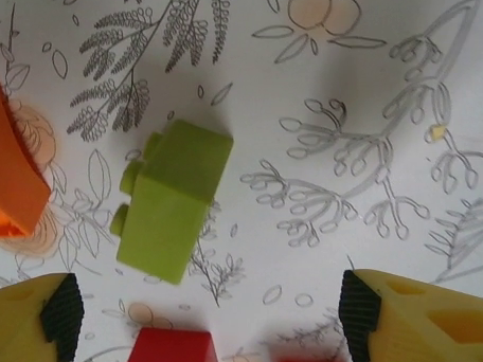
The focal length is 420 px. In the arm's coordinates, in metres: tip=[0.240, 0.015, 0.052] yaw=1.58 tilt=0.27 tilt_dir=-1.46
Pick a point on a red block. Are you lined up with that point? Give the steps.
Red block: at (166, 357)
Spot straight below the gripper: (246, 185)
Gap right in the image ≈ -0.027 m
Gap up in the image ≈ -0.078 m
Image right, in the arm's axes = (cos(yaw), sin(yaw)) = (cos(1.58), sin(1.58)) = (-0.009, 1.000)
Image up, in the arm's axes = (-sin(yaw), cos(yaw)) = (-1.000, -0.009)
Move = gap right × image right + gap up × image up = -0.027 × (-0.009, 1.000) + (-0.078) × (-1.000, -0.009) = (0.078, -0.026) m
Goal = tip + move = (0.240, 0.015) + (0.078, -0.026) = (0.318, -0.011) m
Distance to move = √(0.078² + (-0.026)²) = 0.082 m
Lined up (within 0.02 m)? 0.082 ≥ 0.02, so no
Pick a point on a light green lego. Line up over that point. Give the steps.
Light green lego: at (172, 185)
Spot straight below the gripper: (246, 185)
Gap right in the image ≈ -0.013 m
Gap up in the image ≈ 0.018 m
Image right, in the arm's axes = (cos(yaw), sin(yaw)) = (cos(1.58), sin(1.58)) = (-0.009, 1.000)
Image up, in the arm's axes = (-sin(yaw), cos(yaw)) = (-1.000, -0.009)
Move = gap right × image right + gap up × image up = -0.013 × (-0.009, 1.000) + 0.018 × (-1.000, -0.009) = (-0.018, -0.013) m
Goal = tip + move = (0.240, 0.015) + (-0.018, -0.013) = (0.222, 0.002) m
Distance to move = √((-0.018)² + (-0.013)²) = 0.022 m
Lined up before moving (within 0.02 m)? 0.022 ≥ 0.02, so no
